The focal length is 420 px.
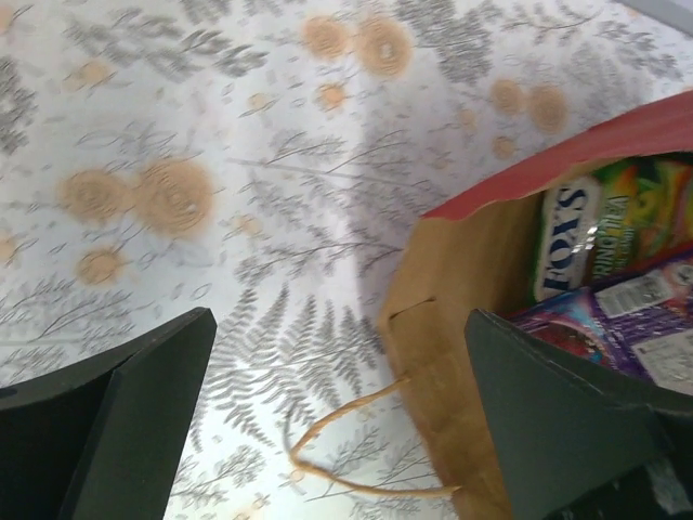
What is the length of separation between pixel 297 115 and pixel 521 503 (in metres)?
0.237

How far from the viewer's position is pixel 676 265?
9.28 inches

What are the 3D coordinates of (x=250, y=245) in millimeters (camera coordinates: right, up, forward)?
(-60, 13, 258)

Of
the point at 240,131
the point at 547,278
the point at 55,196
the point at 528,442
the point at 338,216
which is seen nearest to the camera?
the point at 528,442

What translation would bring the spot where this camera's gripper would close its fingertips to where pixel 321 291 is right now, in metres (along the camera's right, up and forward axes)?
(-0.014, 0.002, 0.124)

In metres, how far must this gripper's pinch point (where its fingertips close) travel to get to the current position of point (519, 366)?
0.063

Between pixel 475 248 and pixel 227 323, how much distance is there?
0.176 meters

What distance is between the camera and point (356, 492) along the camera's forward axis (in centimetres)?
28.2

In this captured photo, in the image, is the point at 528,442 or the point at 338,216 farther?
the point at 338,216

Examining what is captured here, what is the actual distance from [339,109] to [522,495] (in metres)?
0.241

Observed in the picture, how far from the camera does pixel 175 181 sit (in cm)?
24.4

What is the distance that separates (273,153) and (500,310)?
198mm

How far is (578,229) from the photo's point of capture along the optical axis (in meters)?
0.309

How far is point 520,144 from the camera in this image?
12.86 inches

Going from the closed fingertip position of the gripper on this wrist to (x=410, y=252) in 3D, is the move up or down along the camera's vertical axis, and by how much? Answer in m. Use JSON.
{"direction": "up", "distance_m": 0.027}

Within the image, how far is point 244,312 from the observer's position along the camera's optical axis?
0.257 meters

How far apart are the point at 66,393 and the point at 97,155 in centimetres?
19.6

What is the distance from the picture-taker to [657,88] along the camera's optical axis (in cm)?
37.9

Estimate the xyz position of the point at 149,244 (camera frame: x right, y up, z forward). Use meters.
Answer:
(-0.114, 0.012, 0.239)

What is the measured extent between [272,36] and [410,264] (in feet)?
0.553

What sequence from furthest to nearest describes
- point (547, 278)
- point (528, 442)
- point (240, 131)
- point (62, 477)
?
point (547, 278)
point (240, 131)
point (528, 442)
point (62, 477)

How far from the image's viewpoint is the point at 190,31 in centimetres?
24.6

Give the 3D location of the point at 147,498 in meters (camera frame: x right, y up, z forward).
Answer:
(-0.050, -0.058, 0.103)

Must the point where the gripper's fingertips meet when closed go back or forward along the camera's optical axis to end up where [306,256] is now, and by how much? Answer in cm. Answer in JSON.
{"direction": "forward", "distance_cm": 12.1}

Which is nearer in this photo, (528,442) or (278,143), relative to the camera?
(528,442)

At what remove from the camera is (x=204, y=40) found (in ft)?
0.816

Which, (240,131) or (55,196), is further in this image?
(240,131)
